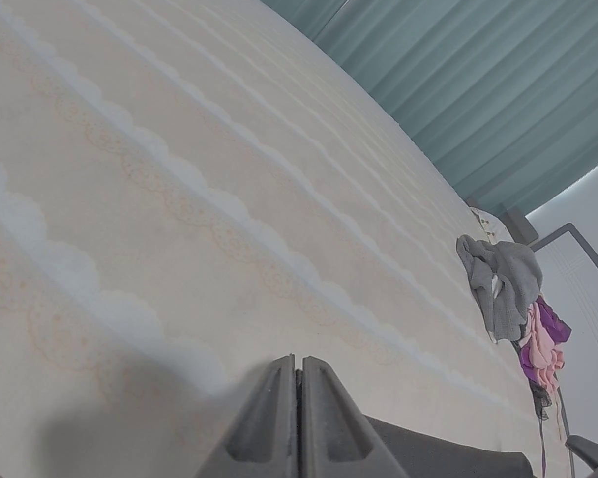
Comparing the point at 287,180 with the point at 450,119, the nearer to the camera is the point at 287,180.
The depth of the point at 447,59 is 1.041 metres.
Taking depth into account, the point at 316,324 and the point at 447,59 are 1.541 metres apart.
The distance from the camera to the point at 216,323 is 0.099 metres.
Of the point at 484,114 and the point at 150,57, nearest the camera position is the point at 150,57.
